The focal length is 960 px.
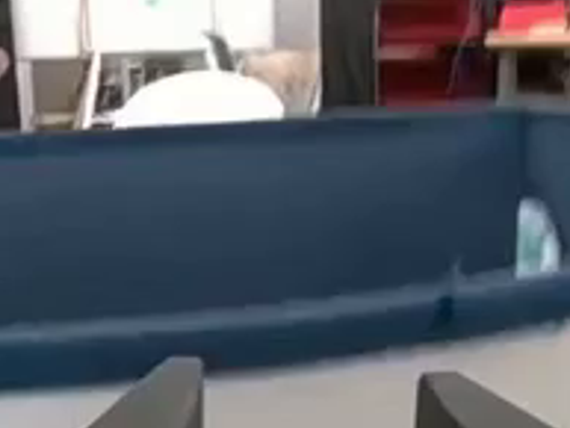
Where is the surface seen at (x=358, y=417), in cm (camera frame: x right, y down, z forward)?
(1.3, 3.7, 17.3)

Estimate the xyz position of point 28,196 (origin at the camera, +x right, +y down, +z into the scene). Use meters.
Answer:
(-0.115, -0.008, 0.420)

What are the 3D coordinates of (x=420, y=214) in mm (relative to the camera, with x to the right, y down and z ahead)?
(66, 0, 476)

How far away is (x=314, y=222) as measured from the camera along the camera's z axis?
460 mm

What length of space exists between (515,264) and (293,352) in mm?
343

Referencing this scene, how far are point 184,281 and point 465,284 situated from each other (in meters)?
0.281

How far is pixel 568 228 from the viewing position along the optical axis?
46.2 centimetres

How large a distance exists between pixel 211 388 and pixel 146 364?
0.012m

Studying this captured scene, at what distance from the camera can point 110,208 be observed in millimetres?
432

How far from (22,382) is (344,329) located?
54 mm

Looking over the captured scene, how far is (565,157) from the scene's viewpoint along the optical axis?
0.463m

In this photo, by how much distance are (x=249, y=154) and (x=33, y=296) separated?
0.120 metres

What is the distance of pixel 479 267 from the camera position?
48.2 cm

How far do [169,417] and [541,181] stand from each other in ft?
1.366

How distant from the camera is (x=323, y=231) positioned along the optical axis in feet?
1.513

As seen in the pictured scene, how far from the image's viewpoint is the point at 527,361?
0.588 ft

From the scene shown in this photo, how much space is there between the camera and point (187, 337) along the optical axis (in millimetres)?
157

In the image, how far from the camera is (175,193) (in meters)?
0.442
